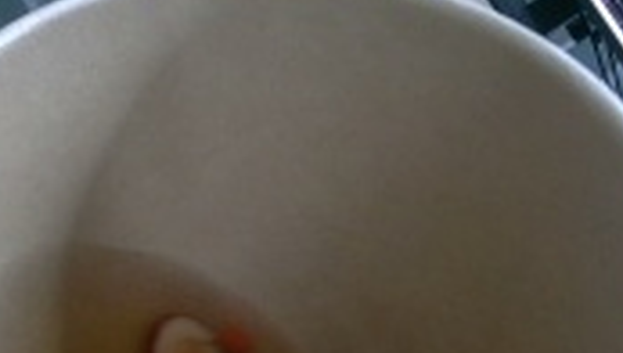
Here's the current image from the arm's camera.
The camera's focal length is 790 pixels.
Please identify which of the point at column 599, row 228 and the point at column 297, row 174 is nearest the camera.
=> the point at column 599, row 228
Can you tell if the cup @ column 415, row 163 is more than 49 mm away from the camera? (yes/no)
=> yes
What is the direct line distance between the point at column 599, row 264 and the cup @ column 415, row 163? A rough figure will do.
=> approximately 24 mm
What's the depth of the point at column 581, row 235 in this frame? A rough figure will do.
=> approximately 87 mm
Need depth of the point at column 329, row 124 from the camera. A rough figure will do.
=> approximately 101 mm
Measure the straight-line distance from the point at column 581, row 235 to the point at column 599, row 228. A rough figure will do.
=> approximately 2 mm
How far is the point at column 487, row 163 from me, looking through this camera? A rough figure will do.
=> approximately 94 mm
